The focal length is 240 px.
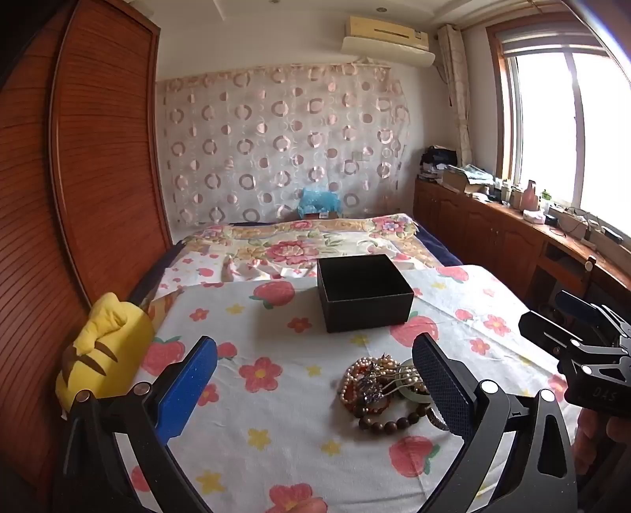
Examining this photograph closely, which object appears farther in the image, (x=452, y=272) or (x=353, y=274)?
(x=452, y=272)

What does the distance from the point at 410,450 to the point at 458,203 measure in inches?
73.40

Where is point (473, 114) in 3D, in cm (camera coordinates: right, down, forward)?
(143.3, -139.4, 150.9)

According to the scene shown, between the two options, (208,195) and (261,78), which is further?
(208,195)

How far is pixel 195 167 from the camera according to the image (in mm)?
1844

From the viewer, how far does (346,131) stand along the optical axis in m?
1.884

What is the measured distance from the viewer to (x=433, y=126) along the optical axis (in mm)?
1900

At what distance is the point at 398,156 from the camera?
2.000 metres

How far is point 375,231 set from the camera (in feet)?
4.699

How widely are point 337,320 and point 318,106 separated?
2040mm

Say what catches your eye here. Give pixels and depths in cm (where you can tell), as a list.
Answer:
- yellow stuffed toy (103,347)
- floral quilt (299,237): 137.7 cm
- slatted wooden wardrobe (91,165)

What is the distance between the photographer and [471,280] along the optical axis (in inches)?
17.44

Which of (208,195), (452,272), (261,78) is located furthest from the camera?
(208,195)

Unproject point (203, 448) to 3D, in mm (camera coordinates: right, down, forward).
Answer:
(-116, 187, 180)

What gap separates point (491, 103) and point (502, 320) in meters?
2.089

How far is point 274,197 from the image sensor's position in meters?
2.090

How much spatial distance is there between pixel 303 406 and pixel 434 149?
2303 millimetres

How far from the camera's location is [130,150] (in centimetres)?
76.5
